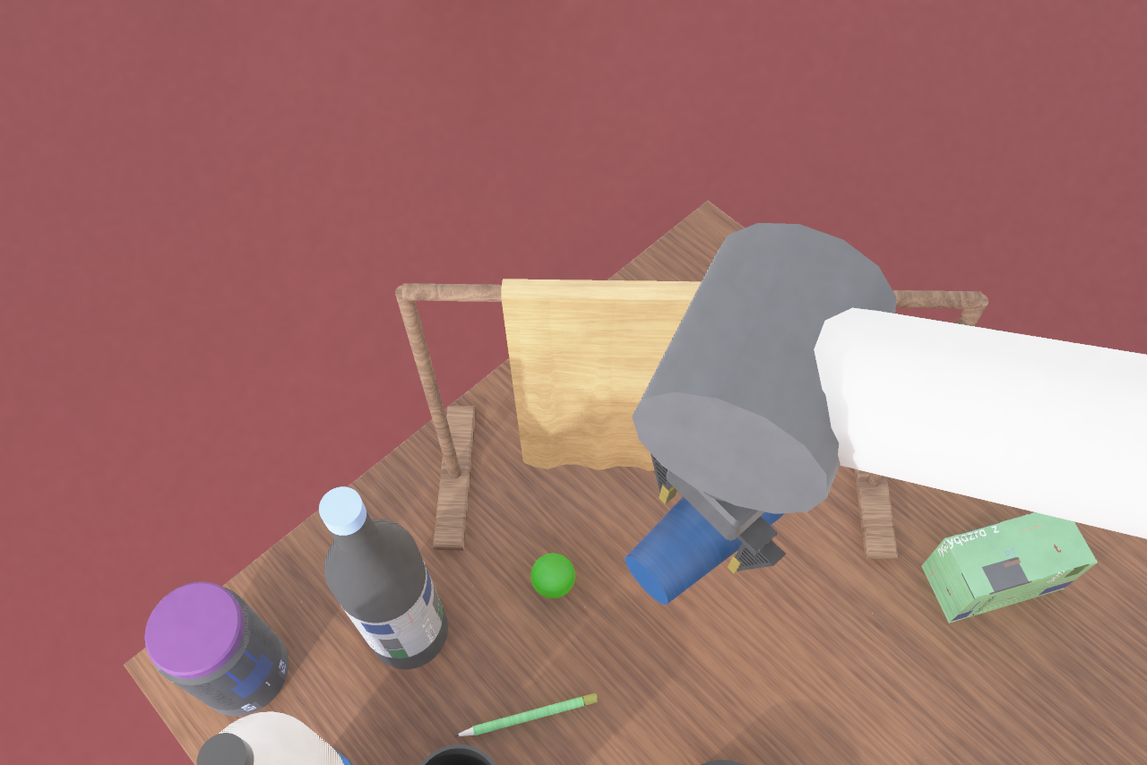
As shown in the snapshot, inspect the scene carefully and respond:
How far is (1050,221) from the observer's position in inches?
89.34

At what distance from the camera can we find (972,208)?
229.3 cm

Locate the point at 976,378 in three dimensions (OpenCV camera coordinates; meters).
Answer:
(0.178, -0.002, 0.439)

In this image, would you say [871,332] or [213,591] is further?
[213,591]

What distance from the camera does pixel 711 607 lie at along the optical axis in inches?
37.96

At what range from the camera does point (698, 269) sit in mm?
1168

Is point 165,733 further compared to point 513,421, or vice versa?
point 165,733

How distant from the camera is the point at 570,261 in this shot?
2.23 metres

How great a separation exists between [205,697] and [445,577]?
0.24 m

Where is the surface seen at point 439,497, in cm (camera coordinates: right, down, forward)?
(-13.6, 11.7, 101.4)

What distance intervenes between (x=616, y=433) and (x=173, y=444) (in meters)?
1.40

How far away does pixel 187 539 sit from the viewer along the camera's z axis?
6.284 ft

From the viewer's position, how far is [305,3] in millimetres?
2684

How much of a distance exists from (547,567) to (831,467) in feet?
1.67

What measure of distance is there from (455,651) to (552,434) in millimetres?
230

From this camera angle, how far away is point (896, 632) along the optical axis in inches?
37.36
